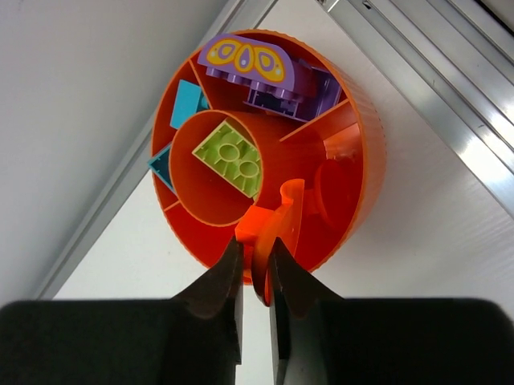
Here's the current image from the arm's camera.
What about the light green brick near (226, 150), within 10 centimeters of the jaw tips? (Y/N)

Y

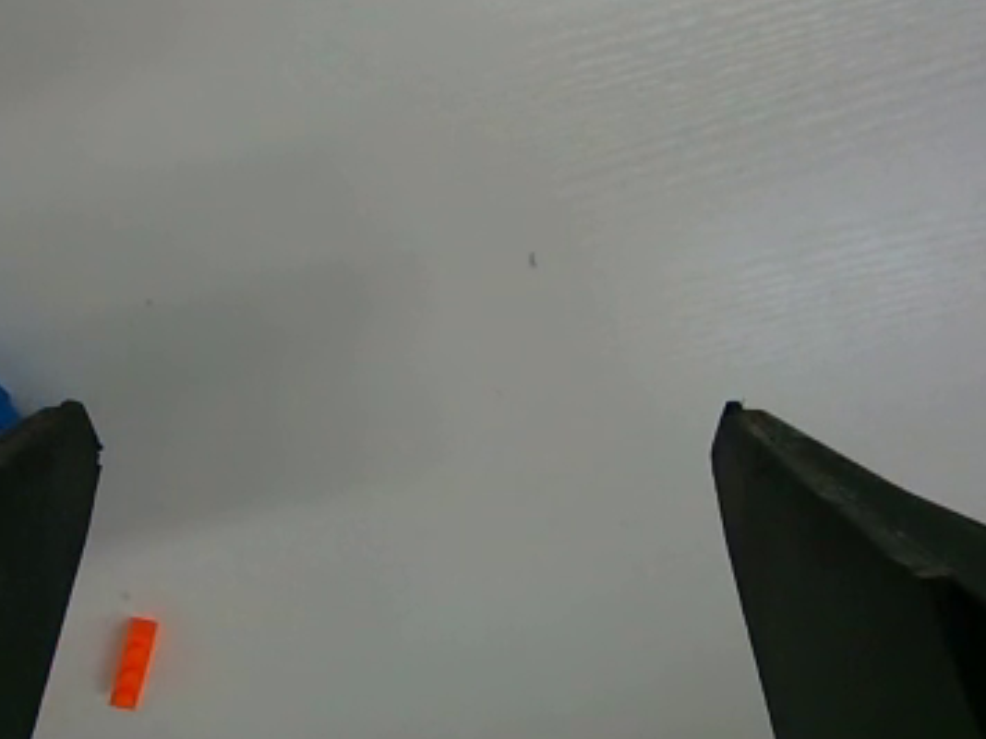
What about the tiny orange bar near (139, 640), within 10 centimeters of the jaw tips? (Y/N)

N

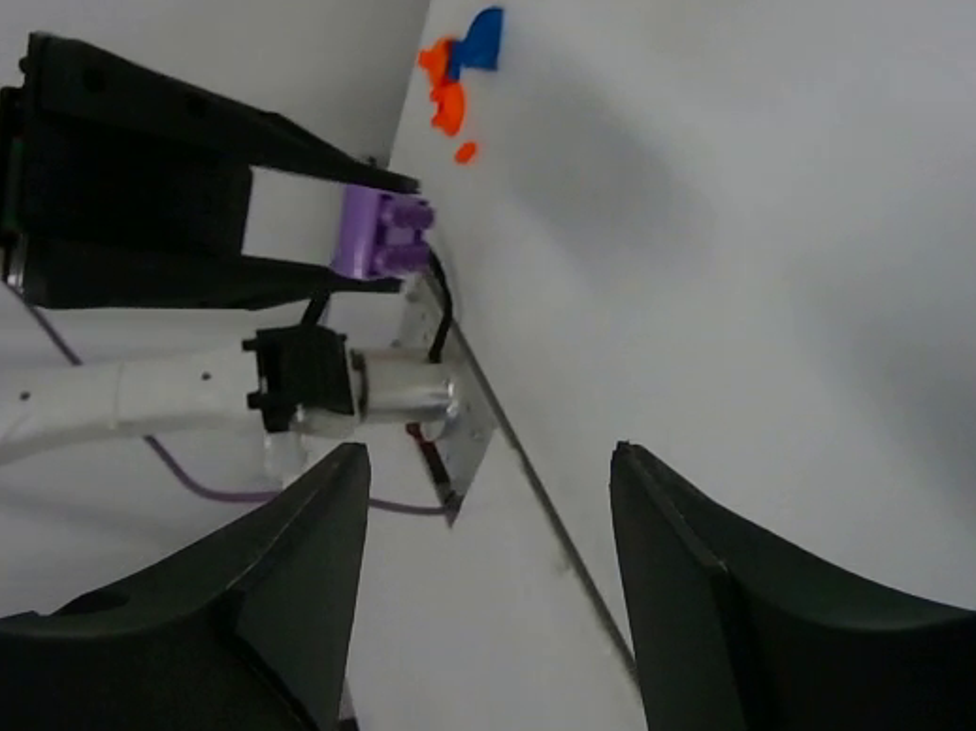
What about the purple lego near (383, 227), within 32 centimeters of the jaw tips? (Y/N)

Y

